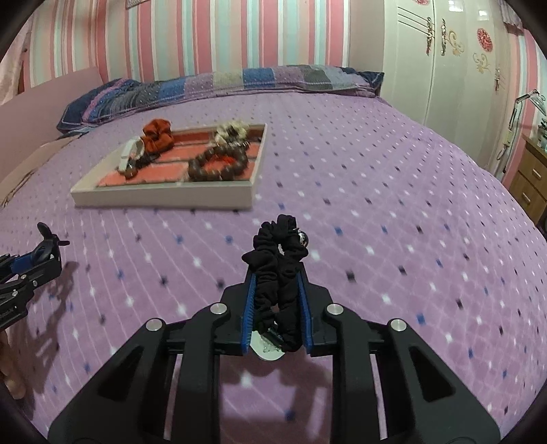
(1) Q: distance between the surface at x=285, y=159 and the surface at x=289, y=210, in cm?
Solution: 14.1 cm
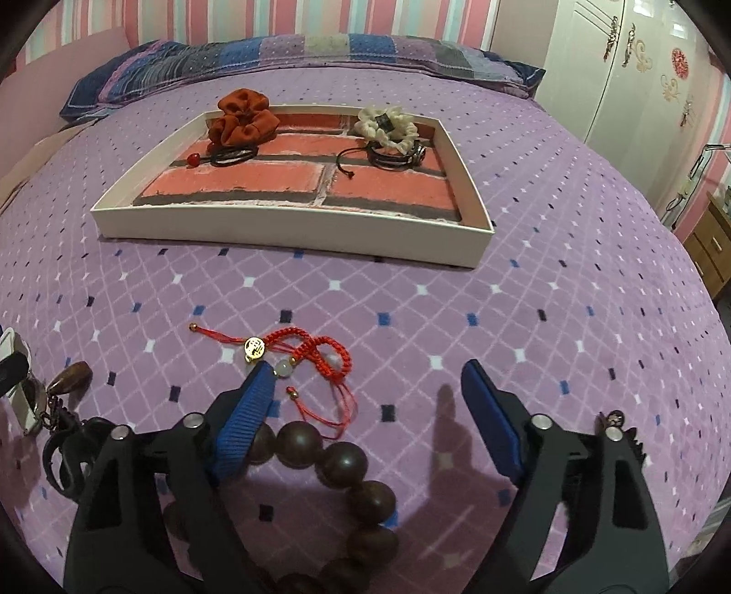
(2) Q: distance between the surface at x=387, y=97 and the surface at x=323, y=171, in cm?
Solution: 35.6 cm
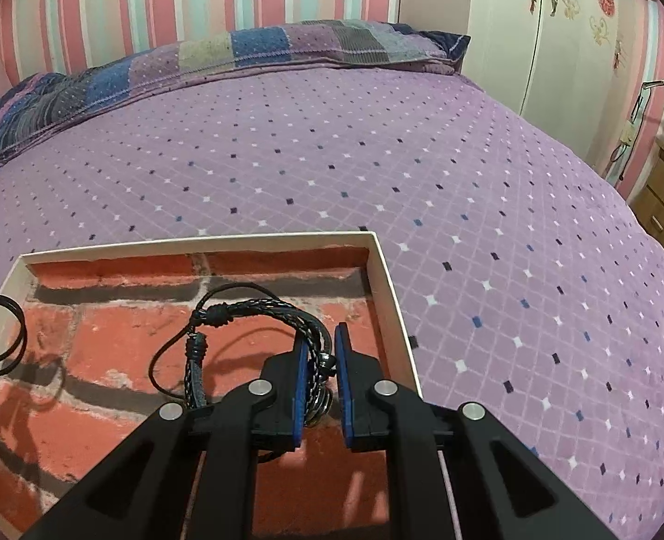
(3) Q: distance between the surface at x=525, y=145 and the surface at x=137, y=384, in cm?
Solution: 62.4 cm
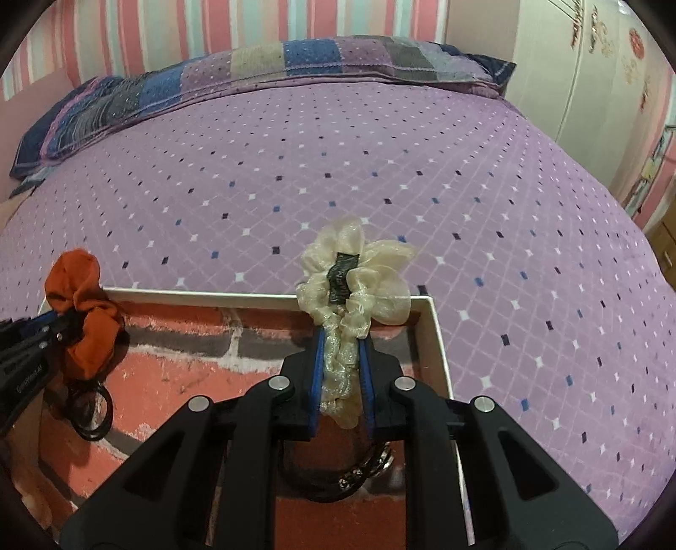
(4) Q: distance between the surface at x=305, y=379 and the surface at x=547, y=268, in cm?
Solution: 24.4 cm
